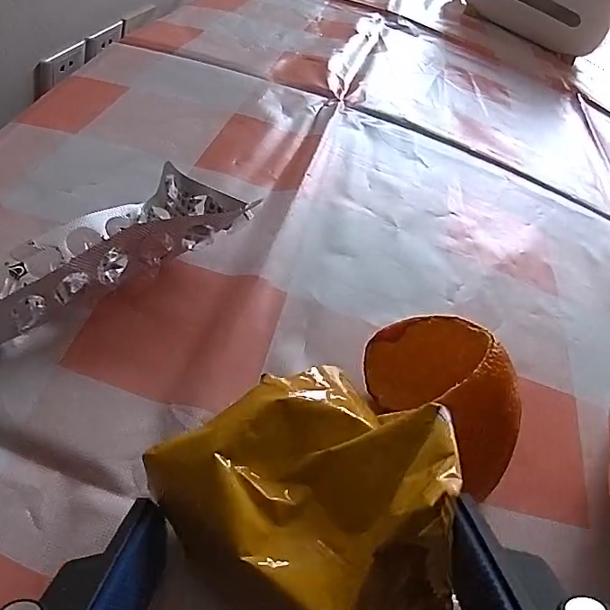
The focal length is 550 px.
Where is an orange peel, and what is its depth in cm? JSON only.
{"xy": [470, 383], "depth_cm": 13.4}
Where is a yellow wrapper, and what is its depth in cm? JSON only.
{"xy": [313, 518], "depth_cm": 10.6}
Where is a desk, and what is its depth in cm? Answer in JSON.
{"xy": [439, 221], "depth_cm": 23.4}
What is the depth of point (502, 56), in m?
0.459
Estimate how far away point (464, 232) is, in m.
0.234
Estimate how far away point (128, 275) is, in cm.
16.0
